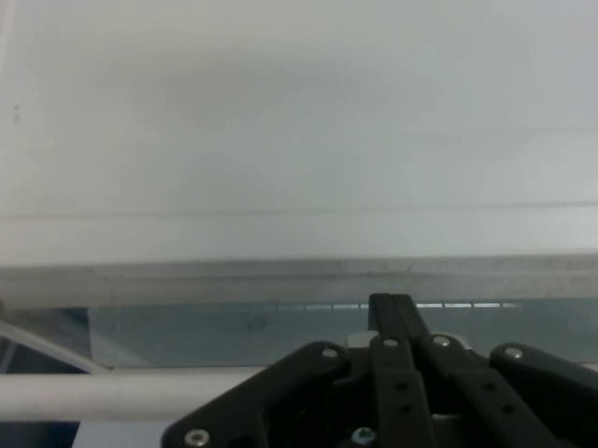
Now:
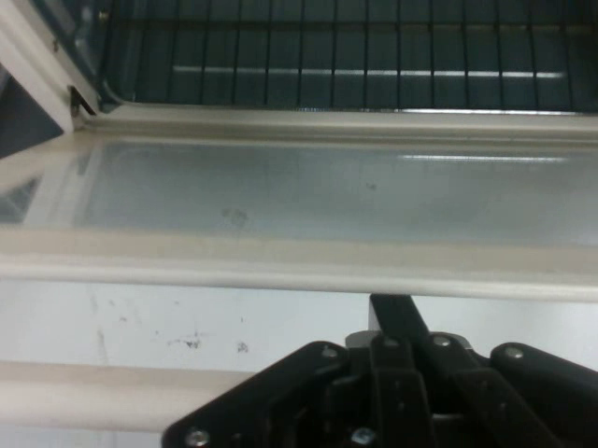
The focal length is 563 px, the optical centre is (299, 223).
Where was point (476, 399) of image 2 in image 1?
on the gripper
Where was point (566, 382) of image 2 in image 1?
on the gripper
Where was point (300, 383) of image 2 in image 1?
on the gripper
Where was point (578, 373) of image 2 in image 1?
on the gripper
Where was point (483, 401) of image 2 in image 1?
on the gripper
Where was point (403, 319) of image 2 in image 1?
on the gripper
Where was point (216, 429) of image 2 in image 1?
on the gripper
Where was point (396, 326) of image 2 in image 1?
on the gripper
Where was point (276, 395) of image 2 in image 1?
on the gripper
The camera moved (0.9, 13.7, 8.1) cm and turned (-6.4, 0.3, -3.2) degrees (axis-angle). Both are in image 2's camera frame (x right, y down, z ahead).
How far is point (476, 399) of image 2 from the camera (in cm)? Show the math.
Same point in image 1: it moves with the camera, so can't triangulate
Estimated depth ≈ 10.6 cm
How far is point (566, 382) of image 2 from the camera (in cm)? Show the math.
Same point in image 1: it moves with the camera, so can't triangulate
Estimated depth ≈ 12.3 cm
